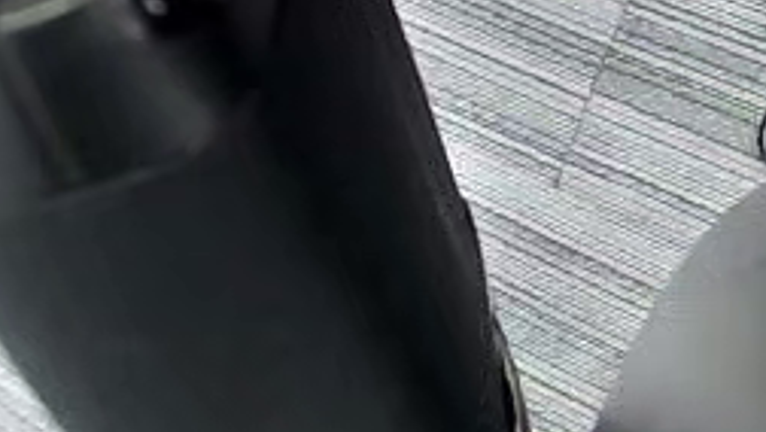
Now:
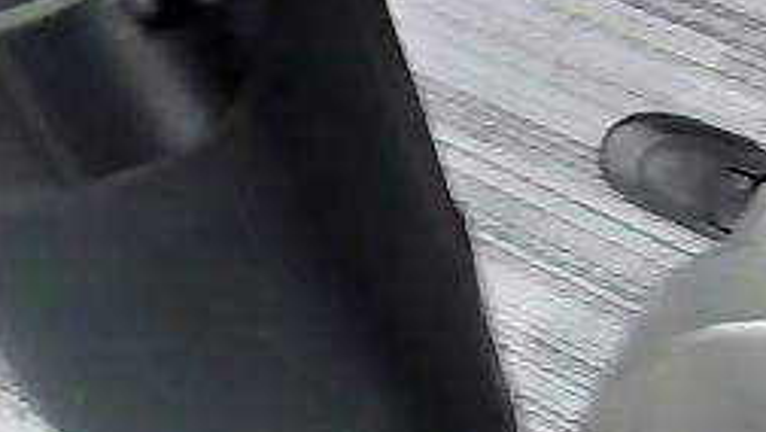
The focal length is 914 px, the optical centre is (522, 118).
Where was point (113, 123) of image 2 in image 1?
on the gripper
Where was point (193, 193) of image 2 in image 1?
on the gripper
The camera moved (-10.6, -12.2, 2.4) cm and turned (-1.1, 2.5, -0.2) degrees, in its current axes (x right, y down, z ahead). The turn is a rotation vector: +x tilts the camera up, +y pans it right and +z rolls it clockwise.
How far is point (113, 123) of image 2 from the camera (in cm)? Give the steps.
Same point in image 1: it moves with the camera, so can't triangulate
Depth by eye ~ 4.9 cm
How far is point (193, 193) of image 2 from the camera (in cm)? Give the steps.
Same point in image 1: it moves with the camera, so can't triangulate
Depth by eye ~ 5.1 cm
